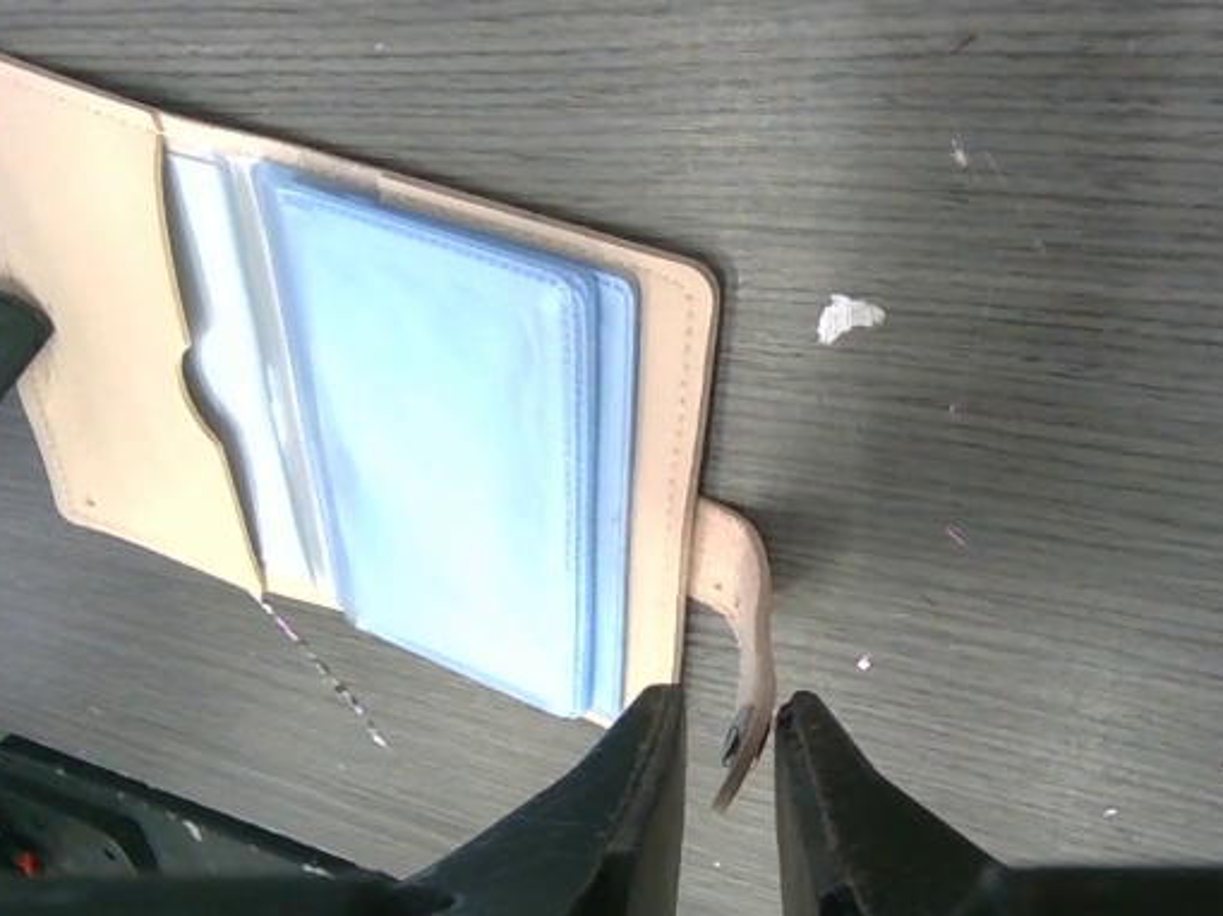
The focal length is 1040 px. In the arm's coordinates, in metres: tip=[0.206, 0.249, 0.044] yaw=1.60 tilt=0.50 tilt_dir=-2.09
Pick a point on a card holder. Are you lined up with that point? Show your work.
Card holder: pixel (61, 145)
Spot straight below the gripper: (817, 583)
Offset right in the image ~ -0.144 m
Offset up in the image ~ 0.059 m
Image right, in the arm's axes = (cos(yaw), sin(yaw)) = (cos(1.60), sin(1.60)) = (-0.029, 1.000)
Image up, in the arm's axes = (-sin(yaw), cos(yaw)) = (-1.000, -0.029)
Move = offset right * image right + offset up * image up = -0.144 * (-0.029, 1.000) + 0.059 * (-1.000, -0.029) = (-0.055, -0.146) m
Target = tip + move = (0.206, 0.249) + (-0.055, -0.146) = (0.151, 0.103) m
Length of the move = sqrt((-0.055)**2 + (-0.146)**2) = 0.156 m
Lined up (within 0.02 m)? 0.156 >= 0.02, so no
